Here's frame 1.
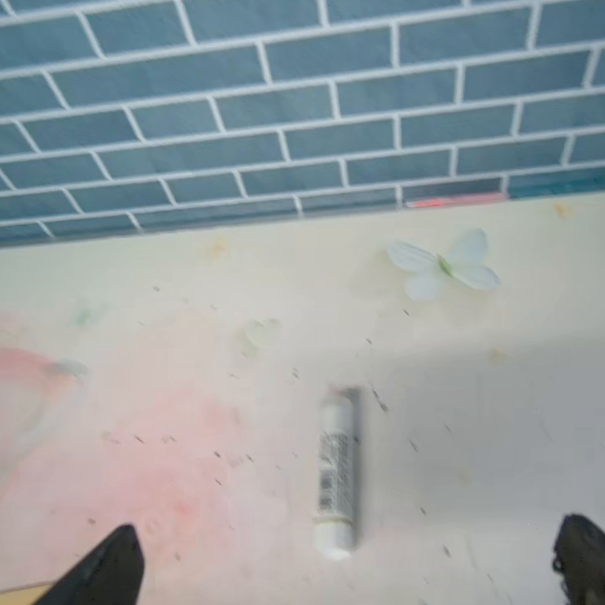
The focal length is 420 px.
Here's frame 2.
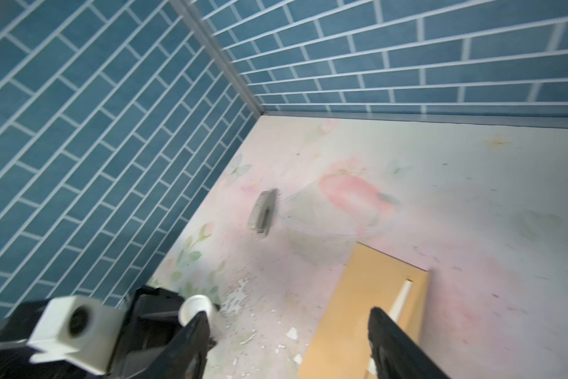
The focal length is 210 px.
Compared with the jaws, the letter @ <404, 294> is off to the right.
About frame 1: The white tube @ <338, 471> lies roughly 196 mm from the fingertips.
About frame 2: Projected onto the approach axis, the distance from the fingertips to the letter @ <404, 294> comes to 160 mm.
